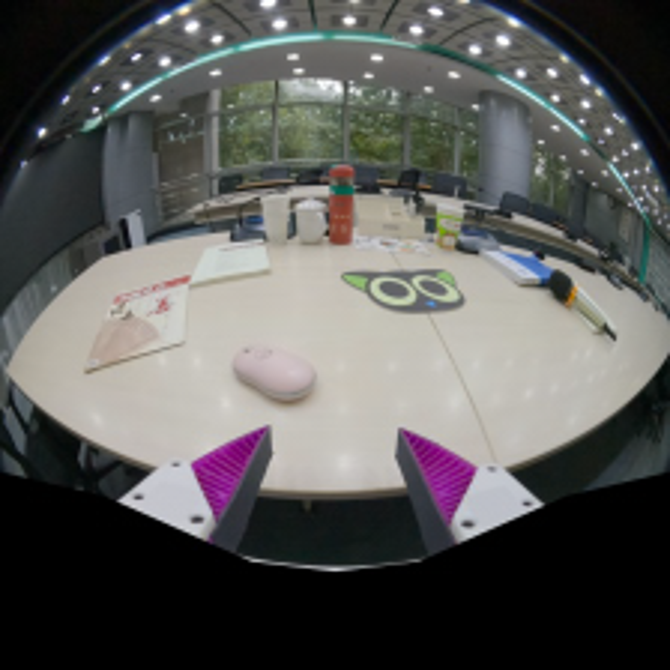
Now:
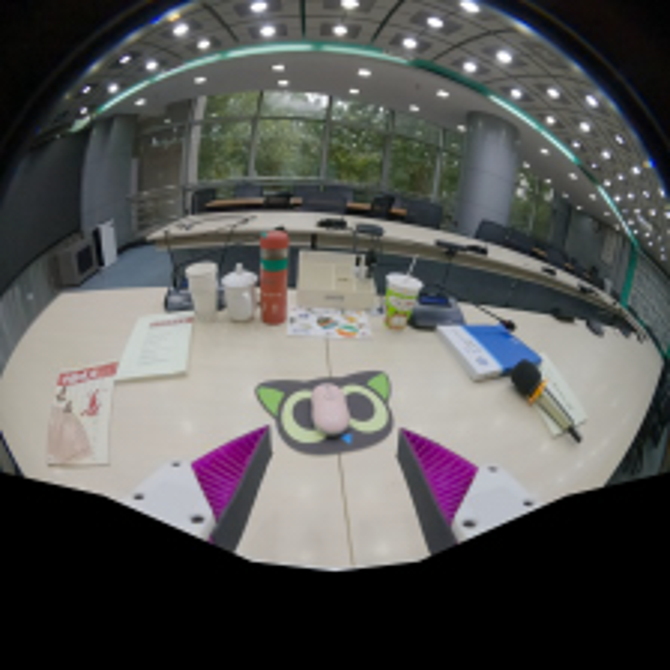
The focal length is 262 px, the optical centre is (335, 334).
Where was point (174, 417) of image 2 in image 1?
[264, 297]
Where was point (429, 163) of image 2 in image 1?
[447, 143]
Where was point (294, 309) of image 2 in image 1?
[357, 236]
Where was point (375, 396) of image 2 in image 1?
[444, 283]
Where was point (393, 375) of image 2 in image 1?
[454, 273]
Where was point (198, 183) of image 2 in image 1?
[223, 171]
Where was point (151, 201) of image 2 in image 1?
[174, 192]
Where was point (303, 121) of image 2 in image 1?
[320, 107]
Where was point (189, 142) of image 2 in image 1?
[210, 132]
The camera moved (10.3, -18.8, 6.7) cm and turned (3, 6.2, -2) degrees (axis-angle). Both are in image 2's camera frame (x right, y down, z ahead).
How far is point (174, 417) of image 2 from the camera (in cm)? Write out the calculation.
In image 1: (264, 297)
Lens distortion: too large to triangulate
Estimated depth ≈ 36.6 cm
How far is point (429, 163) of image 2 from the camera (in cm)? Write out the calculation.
In image 1: (447, 143)
Lens distortion: too large to triangulate
Estimated depth ≈ 451.4 cm
